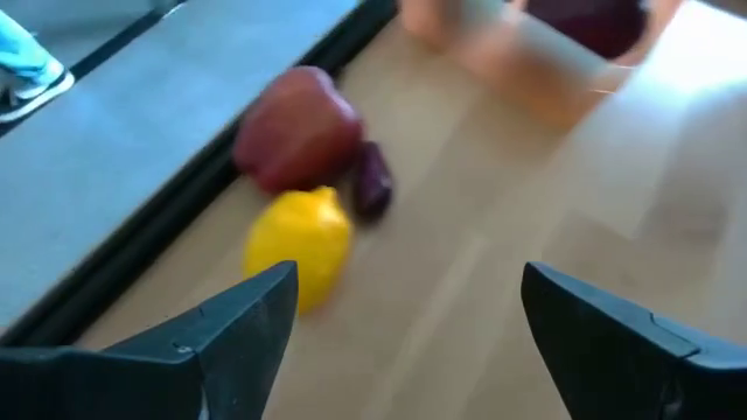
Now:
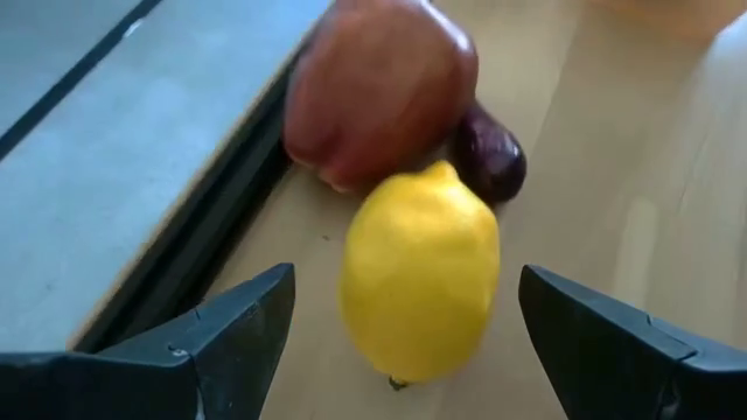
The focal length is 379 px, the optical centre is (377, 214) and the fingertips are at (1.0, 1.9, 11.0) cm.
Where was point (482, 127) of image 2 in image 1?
[370, 166]
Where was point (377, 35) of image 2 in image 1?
[292, 106]
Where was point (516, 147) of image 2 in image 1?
[388, 184]
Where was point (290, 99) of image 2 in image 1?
[241, 131]
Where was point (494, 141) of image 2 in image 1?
[374, 177]
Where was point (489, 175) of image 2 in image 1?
[367, 199]
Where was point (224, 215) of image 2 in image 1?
[190, 198]
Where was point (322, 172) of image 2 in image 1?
[255, 180]
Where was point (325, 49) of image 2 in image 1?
[265, 106]
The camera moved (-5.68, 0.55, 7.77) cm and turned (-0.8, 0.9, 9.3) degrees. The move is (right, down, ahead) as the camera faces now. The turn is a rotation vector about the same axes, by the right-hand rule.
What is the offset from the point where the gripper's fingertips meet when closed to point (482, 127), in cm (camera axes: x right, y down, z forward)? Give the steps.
Same point in image 1: (370, 166)
Lens distortion: small
With the camera's turn undone = (370, 166) rotated by (0.8, -0.9, -9.3) degrees = (356, 163)
Shift in x = 356 - 482 = -126 px
Pixels from centre = 356 - 377 = -21 px
Depth = (focal length * move right - pixels from centre * move ahead) / shift = (379 * (-5.68) - (-21) * 7.77) / (-126) = (-2152.72 - (-163.17)) / (-126) = -1989.55 / (-126) = 15.8 cm
Right of the camera = (x - centre x) * depth / focal length = (482 - 377) * 15.8 / 379 = 4.4 cm
Down from the camera = (y - centre y) * depth / focal length = (127 - 214) * 15.8 / 379 = -3.6 cm
From the fingertips = (right, down, depth) - fingertips = (4.4, -3.6, 15.8) - (1.0, 1.9, 11.0) = (3.4, -5.5, 4.8) cm
Between the fingers? no
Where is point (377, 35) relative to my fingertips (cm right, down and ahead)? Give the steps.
Same point in image 1: (292, 106)
Lens distortion: small
With the camera's turn undone = (292, 106) rotated by (0.8, -0.9, -9.3) degrees = (268, 116)
Shift in x = 268 - 377 = -109 px
Pixels from centre = 268 - 377 = -109 px
Depth = (focal length * move right - pixels from centre * move ahead) / shift = (379 * (-5.68) - (-109) * 7.77) / (-109) = (-2152.72 - (-846.93)) / (-109) = -1305.79 / (-109) = 12.0 cm
Right of the camera = (x - centre x) * depth / focal length = (377 - 377) * 12.0 / 379 = 0.0 cm
Down from the camera = (y - centre y) * depth / focal length = (35 - 214) * 12.0 / 379 = -5.7 cm
From the fingertips = (right, down, depth) - fingertips = (0.0, -5.7, 12.0) - (1.0, 1.9, 11.0) = (-1.0, -7.6, 1.0) cm
Between the fingers? no
